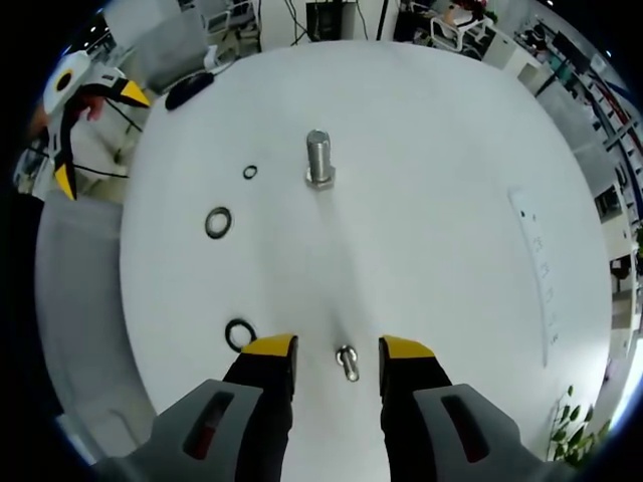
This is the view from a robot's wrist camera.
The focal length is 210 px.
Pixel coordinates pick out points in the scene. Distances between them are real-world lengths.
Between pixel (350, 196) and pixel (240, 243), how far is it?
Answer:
The straight-line distance between pixel (240, 243) and pixel (350, 196) is 12.0cm.
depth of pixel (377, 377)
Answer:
Measured from the camera, pixel (377, 377) is 17.1cm away.
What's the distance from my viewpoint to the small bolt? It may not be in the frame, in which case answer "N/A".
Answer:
The small bolt appears at a camera distance of 16.9cm.
